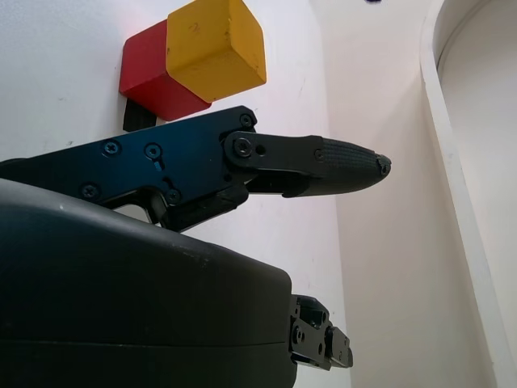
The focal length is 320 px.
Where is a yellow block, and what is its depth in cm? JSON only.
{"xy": [216, 56], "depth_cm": 18.3}
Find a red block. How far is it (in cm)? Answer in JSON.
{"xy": [146, 81], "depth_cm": 20.3}
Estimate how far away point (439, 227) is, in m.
0.72
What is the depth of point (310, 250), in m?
0.53
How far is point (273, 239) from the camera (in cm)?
40.8
